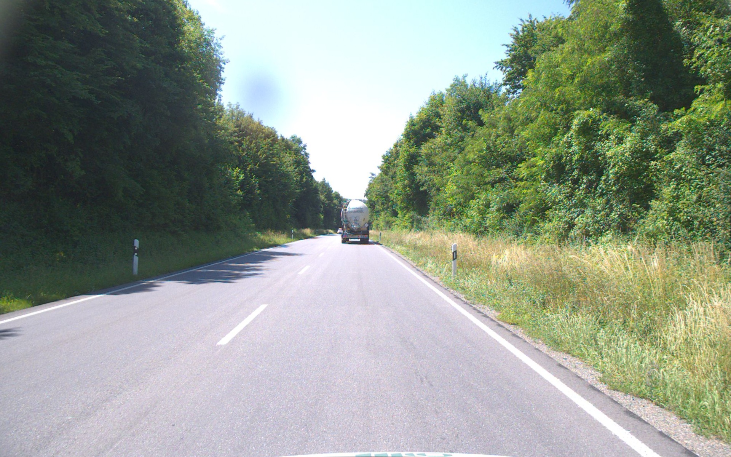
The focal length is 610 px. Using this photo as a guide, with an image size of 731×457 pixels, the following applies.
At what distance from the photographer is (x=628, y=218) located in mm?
17944

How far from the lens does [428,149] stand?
5594cm

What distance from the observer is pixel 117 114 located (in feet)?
77.1

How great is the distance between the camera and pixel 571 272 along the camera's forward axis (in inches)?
474

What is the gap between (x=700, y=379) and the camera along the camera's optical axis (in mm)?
5881

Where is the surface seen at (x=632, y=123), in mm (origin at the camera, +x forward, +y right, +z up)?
(18176, 7712, 2845)

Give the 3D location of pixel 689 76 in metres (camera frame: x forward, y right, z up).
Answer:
(18.40, 9.52, 4.22)

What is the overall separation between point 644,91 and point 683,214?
586cm

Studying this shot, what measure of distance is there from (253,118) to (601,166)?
204ft

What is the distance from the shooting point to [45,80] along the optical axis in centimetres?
1790

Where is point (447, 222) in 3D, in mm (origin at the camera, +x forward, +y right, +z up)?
(50544, 6291, 133)

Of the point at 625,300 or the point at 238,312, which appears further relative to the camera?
the point at 238,312

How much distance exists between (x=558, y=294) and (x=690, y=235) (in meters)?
4.54

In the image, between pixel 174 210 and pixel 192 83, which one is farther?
pixel 174 210

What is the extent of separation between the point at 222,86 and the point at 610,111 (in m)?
24.5

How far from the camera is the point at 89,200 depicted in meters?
25.9

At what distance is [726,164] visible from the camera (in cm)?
1392

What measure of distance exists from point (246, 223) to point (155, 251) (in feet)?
107

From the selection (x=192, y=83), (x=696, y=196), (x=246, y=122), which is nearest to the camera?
(x=696, y=196)

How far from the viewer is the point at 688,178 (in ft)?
47.3

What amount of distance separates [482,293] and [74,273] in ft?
38.0

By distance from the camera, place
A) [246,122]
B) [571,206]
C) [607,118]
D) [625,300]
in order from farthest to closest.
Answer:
1. [246,122]
2. [571,206]
3. [607,118]
4. [625,300]

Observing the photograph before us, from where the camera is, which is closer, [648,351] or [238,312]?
[648,351]
